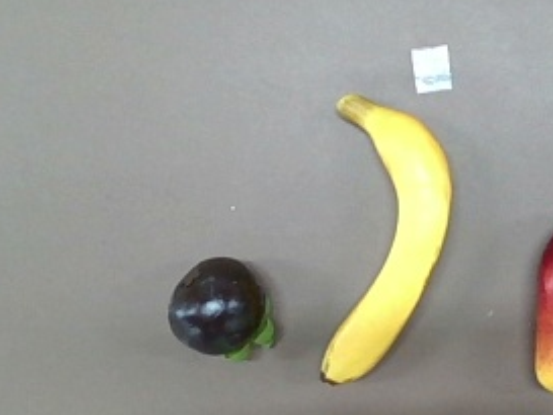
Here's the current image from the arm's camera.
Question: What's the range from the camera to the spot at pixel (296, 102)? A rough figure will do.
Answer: From the viewpoint of this photo, the spot at pixel (296, 102) is 53 centimetres away.

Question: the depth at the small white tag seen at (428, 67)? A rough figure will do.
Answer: The small white tag seen at (428, 67) appears at a camera distance of 52 centimetres.

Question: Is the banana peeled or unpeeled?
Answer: The banana is unpeeled.

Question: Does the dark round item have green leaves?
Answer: Yes, it does.

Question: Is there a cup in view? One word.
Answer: No

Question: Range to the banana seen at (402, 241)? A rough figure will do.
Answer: Relative to the camera, the banana seen at (402, 241) sits at a depth of 50 centimetres.

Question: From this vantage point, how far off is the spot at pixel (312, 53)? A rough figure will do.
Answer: The camera is separated from the spot at pixel (312, 53) by 53 centimetres.

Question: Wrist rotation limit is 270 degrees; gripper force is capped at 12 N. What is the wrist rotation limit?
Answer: 270 degrees

